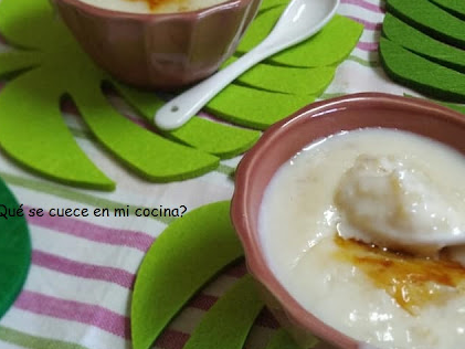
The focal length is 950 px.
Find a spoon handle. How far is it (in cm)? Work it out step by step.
Position in the image: (207, 90)
Endpoints: (156, 125), (273, 45)
Size in the image = √((273 − 156)² + (125 − 45)²) = 142 px
Physical size ≈ 6.5 cm
Depth = focal length × physical size / size in the image = 950 × 6.5 / 142 = 43.5 cm
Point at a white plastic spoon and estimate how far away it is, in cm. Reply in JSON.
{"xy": [276, 41], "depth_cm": 46.6}
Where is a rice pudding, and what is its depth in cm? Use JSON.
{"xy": [376, 275], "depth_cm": 32.9}
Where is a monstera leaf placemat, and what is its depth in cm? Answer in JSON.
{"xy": [113, 128], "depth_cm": 43.0}
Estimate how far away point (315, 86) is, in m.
0.450
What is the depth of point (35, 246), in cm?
39.2
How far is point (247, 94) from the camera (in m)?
0.446
